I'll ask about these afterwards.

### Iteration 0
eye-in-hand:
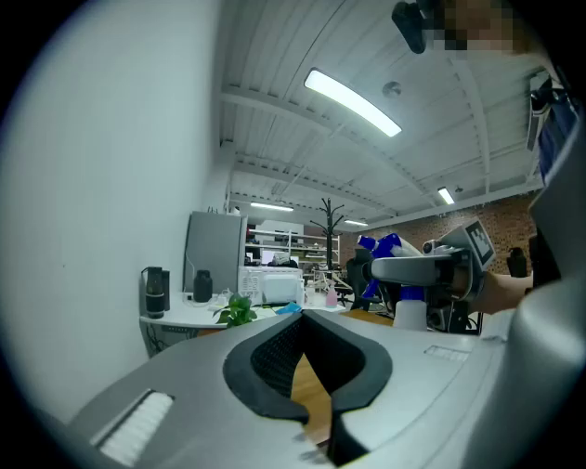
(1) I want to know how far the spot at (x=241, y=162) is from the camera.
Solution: 234 cm
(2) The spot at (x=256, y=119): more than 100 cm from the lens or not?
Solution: yep

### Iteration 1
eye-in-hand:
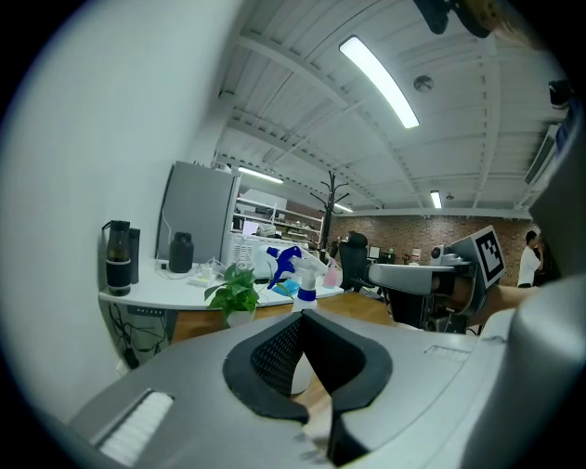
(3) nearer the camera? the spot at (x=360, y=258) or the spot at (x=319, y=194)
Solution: the spot at (x=360, y=258)
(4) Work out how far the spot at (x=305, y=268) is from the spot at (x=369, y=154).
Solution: 268 cm
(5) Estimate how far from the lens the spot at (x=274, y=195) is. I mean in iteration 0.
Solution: 348 cm
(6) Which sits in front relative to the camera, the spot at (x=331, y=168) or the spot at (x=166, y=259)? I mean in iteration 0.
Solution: the spot at (x=166, y=259)
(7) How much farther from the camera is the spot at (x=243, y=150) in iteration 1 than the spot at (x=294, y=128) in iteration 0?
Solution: 101 cm
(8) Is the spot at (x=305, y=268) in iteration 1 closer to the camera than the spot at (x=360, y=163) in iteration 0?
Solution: yep
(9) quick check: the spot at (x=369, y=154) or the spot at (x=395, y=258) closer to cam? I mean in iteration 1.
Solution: the spot at (x=369, y=154)
